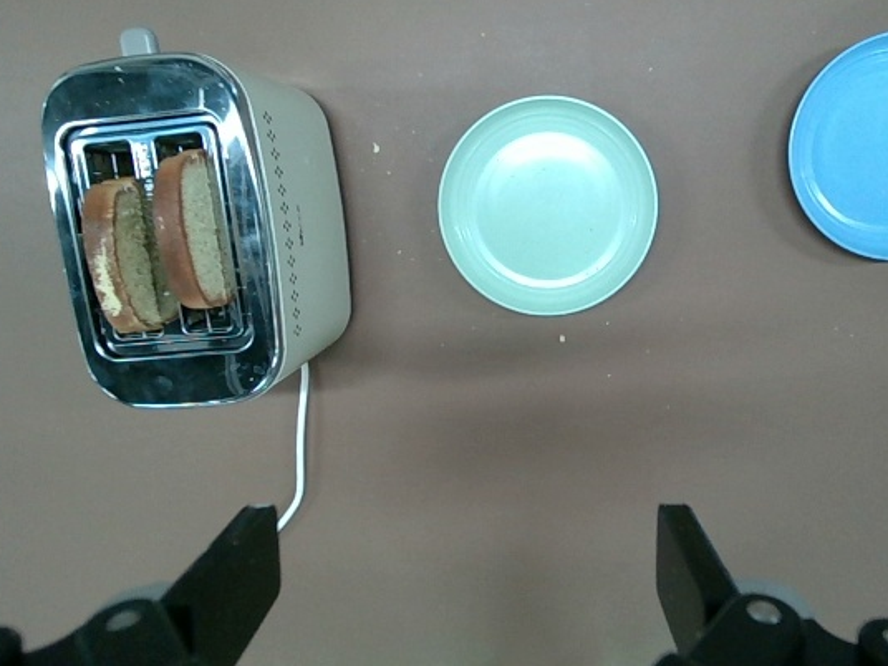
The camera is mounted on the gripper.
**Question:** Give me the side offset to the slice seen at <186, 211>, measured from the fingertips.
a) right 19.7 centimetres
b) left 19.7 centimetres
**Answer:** b)

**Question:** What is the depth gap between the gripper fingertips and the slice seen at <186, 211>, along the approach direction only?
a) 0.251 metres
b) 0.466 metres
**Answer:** a)

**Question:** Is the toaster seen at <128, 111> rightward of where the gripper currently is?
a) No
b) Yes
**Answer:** a)

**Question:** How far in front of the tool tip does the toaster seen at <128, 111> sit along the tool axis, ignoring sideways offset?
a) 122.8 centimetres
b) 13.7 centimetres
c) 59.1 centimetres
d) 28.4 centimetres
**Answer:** d)

